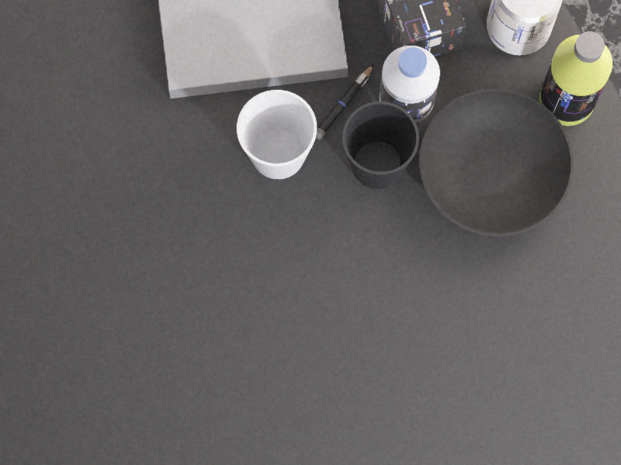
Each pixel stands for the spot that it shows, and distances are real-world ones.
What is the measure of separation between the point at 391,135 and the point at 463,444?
34.8cm

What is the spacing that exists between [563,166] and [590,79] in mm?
127

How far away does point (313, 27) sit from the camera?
206.5 cm

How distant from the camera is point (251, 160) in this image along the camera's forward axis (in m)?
2.00

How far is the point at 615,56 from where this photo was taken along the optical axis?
2902 mm

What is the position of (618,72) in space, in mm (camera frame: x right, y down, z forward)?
(483, -252, 2895)

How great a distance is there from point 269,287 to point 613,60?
1073mm

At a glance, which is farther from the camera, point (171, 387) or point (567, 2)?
point (567, 2)

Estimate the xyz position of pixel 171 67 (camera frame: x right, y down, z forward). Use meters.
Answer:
(-0.154, -0.185, 2.053)

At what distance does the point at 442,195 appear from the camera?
2.03 m

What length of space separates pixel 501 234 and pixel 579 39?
9.10 inches

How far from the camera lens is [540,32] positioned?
2023mm

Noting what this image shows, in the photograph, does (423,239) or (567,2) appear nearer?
(423,239)

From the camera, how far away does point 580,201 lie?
2.05 metres

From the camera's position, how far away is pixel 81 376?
1997 mm

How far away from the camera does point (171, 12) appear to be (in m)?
2.07
